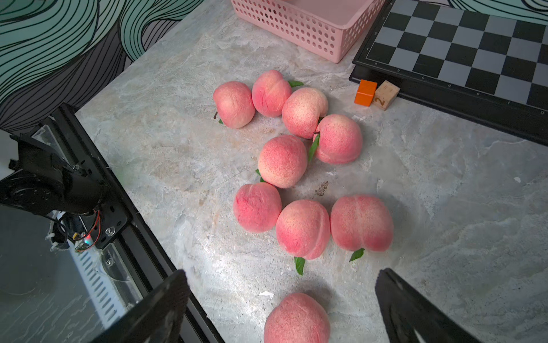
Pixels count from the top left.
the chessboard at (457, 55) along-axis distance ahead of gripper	31 centimetres.
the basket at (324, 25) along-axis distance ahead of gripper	36 centimetres.
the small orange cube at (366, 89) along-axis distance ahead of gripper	30 centimetres.
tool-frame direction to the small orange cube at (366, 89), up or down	Up.
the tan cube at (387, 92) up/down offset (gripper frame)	5 centimetres up.
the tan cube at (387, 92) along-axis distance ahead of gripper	29 centimetres.
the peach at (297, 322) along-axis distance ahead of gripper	6 centimetres.
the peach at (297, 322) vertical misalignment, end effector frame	16 centimetres down.
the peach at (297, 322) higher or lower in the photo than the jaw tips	Lower.
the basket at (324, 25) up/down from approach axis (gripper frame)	15 centimetres up.
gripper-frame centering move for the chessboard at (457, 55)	30 centimetres to the right / 10 centimetres up.
